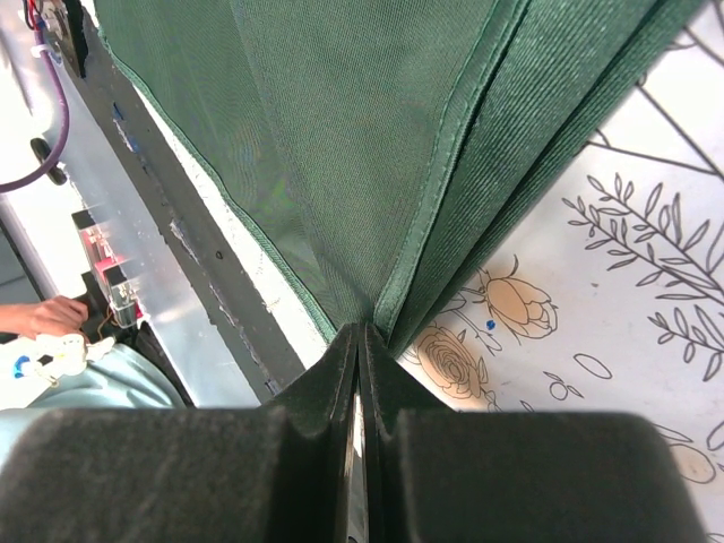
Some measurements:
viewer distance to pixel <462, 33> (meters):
0.085
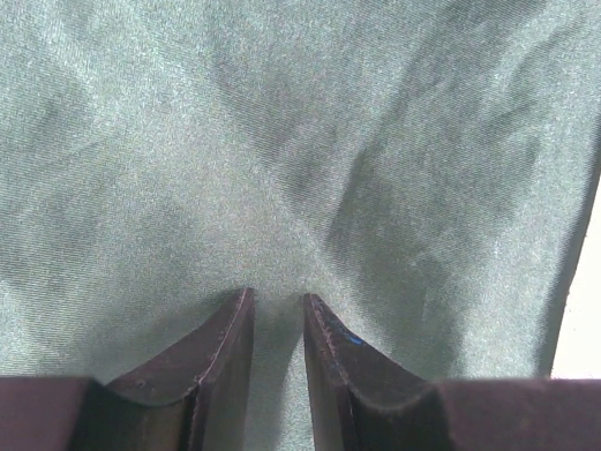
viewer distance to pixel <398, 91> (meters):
0.155
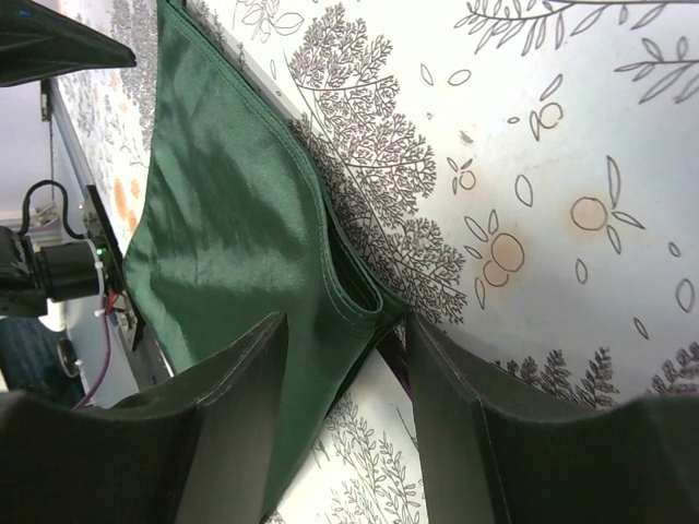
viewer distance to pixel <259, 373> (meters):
0.106
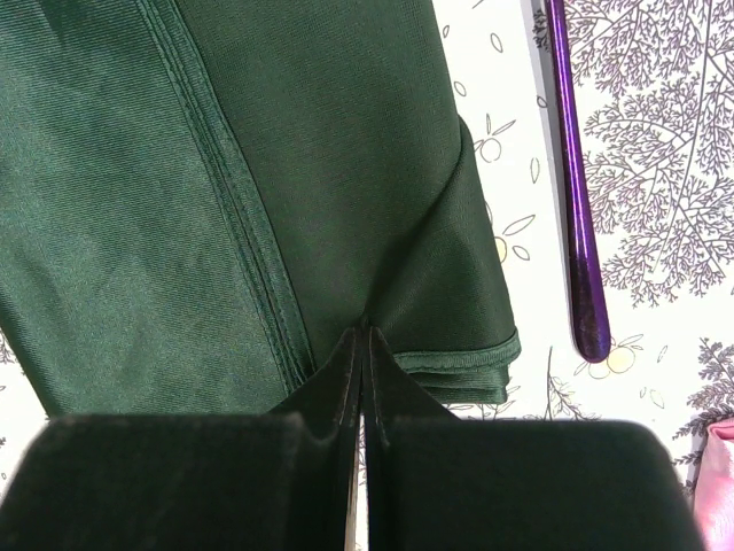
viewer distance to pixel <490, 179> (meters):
0.138
